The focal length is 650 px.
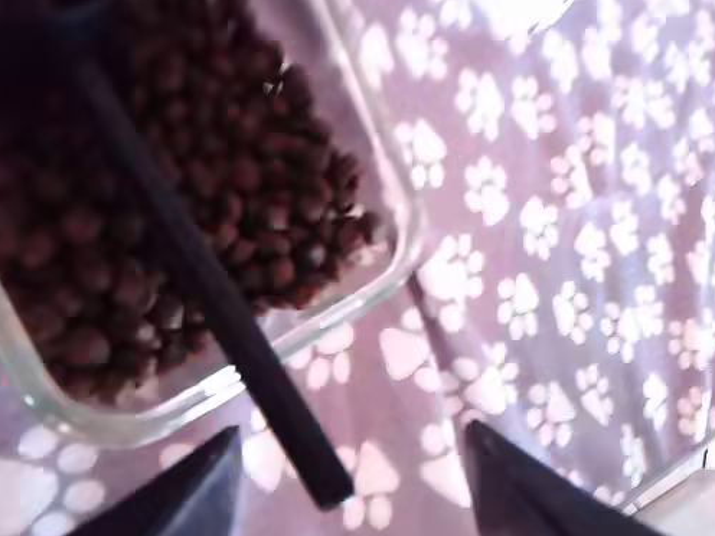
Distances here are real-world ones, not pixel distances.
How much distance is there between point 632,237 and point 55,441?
1.092ft

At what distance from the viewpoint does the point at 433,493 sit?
0.240 metres

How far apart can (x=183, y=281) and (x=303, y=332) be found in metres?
0.034

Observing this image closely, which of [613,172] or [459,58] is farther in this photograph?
[613,172]

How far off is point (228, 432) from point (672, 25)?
0.468 m

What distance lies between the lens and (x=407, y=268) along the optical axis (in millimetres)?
182

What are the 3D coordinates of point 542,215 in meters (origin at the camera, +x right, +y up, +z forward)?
(0.094, 0.026, 0.338)

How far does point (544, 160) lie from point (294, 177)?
20.5 centimetres

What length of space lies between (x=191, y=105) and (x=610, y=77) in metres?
0.310

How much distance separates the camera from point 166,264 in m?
0.148

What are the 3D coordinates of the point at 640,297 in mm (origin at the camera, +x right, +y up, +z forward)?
(164, -17, 387)

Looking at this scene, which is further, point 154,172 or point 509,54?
point 509,54

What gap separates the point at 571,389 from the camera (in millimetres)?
329

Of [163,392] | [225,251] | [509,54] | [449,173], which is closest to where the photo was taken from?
[163,392]

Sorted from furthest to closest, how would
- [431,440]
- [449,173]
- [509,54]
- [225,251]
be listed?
[509,54] > [449,173] > [431,440] > [225,251]

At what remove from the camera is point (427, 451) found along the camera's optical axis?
241 mm

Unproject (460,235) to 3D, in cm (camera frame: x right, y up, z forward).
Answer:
(4.6, 1.4, 29.6)

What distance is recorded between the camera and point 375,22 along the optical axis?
0.284m

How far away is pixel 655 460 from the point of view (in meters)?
0.368

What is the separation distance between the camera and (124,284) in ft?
0.463

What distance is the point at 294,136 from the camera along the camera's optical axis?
183 mm

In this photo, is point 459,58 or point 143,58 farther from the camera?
point 459,58

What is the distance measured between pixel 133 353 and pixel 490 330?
19.3cm
